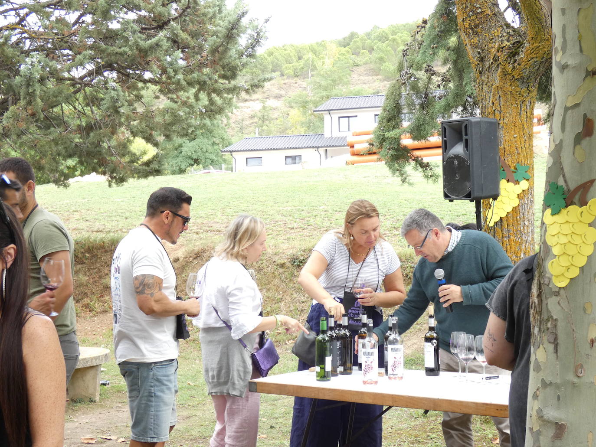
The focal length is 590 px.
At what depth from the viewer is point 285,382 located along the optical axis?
3174 millimetres

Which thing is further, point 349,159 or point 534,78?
point 349,159

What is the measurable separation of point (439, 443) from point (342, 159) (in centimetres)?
2521

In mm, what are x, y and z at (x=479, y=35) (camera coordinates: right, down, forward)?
(1659, -1721, 5383)

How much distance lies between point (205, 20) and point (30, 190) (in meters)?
6.73

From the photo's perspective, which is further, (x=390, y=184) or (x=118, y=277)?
(x=390, y=184)

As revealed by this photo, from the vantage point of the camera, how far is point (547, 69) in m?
5.16

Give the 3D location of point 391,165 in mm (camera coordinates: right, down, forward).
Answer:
(1166, -729, 7383)

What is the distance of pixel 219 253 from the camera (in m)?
3.52

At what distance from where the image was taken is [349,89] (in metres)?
65.3

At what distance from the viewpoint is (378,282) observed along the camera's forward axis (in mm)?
3904

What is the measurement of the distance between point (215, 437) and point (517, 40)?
4.11 metres

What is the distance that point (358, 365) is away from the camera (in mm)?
3604

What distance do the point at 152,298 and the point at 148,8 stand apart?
6887 millimetres

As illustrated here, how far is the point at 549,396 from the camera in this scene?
169cm

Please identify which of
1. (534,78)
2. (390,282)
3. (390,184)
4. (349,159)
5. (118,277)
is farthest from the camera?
(349,159)

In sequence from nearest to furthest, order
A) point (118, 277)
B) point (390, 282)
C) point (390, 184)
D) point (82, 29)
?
1. point (118, 277)
2. point (390, 282)
3. point (82, 29)
4. point (390, 184)

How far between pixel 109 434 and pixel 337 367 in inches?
118

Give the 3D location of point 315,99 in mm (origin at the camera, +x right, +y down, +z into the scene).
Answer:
(1598, -11322, 53562)

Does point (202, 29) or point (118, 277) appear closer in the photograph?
point (118, 277)

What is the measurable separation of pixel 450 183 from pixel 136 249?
2335mm

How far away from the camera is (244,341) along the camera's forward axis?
3418 mm

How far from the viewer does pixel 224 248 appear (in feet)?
11.6
